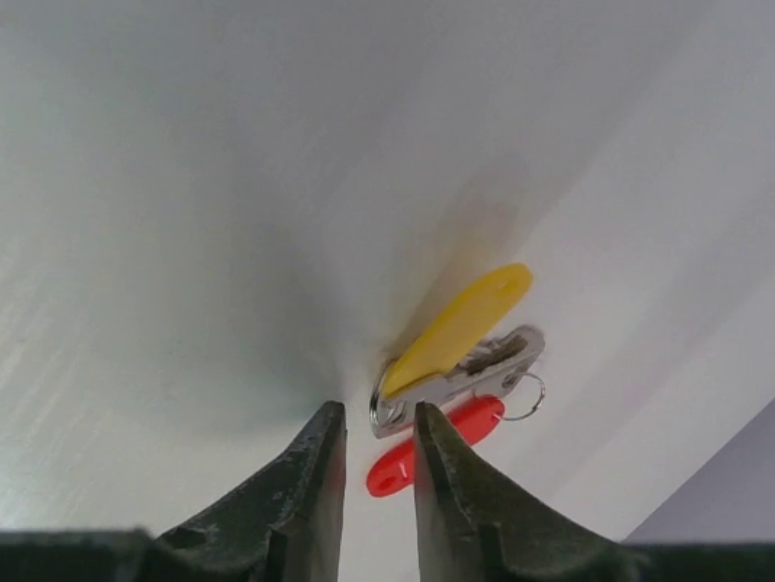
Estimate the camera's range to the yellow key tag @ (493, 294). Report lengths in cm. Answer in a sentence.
The distance from the camera to the yellow key tag @ (493, 294) is 15.3 cm.
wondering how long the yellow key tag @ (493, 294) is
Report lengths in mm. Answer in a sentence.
Measured along its longest side, the yellow key tag @ (493, 294) is about 47 mm.
